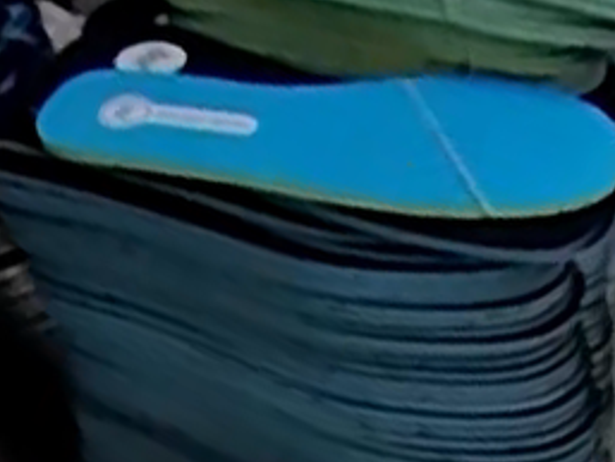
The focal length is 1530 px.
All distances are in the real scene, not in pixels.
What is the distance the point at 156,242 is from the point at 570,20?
173 millimetres

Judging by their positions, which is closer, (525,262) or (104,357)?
(525,262)

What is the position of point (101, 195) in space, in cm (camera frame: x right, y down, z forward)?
(-7.6, -1.3, 57.1)

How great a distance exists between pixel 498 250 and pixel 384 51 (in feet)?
0.36

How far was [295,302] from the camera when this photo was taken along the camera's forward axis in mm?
557

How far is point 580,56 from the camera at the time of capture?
588mm

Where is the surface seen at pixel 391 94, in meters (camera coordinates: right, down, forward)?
(0.031, -0.050, 0.557)

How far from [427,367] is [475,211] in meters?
0.07

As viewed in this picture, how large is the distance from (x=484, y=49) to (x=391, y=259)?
0.09m

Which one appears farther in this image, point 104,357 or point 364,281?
point 104,357

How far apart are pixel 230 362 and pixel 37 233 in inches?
3.61

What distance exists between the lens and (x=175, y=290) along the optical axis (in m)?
0.59

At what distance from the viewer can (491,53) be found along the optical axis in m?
0.57

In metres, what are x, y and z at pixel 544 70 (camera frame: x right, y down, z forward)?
(0.089, -0.060, 0.570)

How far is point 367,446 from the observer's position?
1.917 feet

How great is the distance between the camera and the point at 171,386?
0.62m

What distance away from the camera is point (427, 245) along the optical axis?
0.52 meters

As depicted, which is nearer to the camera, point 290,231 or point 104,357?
point 290,231

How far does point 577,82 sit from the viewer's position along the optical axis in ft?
1.91

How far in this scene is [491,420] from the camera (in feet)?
1.86

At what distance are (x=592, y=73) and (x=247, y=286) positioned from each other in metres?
0.16
